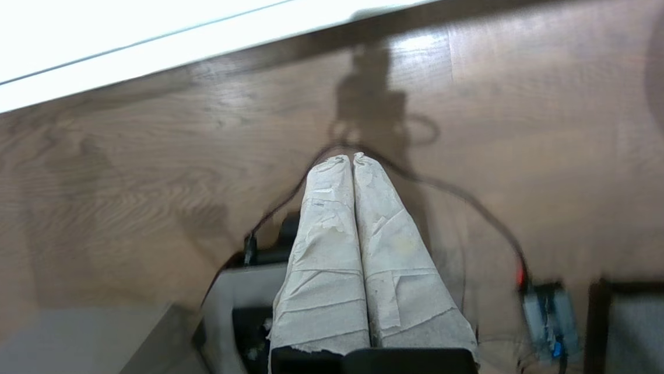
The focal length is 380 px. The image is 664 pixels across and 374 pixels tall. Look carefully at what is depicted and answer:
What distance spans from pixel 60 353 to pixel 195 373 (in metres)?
0.390

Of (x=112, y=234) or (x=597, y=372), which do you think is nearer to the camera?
(x=597, y=372)

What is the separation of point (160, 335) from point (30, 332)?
0.482m

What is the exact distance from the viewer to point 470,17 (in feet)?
2.355

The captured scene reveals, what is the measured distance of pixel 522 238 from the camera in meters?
0.887

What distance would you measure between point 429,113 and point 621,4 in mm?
366

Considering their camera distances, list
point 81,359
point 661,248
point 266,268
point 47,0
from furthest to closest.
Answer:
1. point 81,359
2. point 661,248
3. point 266,268
4. point 47,0

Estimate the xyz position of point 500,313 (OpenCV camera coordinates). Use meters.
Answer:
(0.433, 0.326, 0.980)

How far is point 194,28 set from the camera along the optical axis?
0.217 metres

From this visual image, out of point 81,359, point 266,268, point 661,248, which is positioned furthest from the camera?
point 81,359

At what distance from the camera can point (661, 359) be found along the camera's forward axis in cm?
66.1

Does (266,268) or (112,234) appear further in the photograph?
(112,234)

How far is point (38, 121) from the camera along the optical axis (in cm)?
97.0

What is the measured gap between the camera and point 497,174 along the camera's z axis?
2.736 feet

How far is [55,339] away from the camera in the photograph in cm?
110.7

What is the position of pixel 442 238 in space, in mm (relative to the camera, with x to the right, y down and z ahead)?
(264, 125, 918)

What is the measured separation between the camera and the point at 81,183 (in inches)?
40.52

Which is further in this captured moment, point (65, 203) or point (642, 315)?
point (65, 203)

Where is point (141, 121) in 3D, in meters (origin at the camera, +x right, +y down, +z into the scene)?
(-0.475, -0.162, 0.918)

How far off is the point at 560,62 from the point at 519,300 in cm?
57.1

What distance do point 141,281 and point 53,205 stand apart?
13.42 inches

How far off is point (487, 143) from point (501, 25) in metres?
0.230

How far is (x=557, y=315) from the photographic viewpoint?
899 millimetres
